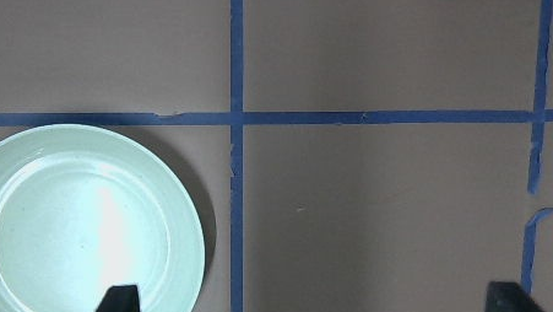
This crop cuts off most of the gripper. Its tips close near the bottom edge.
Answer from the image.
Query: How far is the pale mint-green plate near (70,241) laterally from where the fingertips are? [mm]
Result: Left by 177 mm
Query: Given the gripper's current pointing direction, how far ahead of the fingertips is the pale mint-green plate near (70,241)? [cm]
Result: 28.2 cm
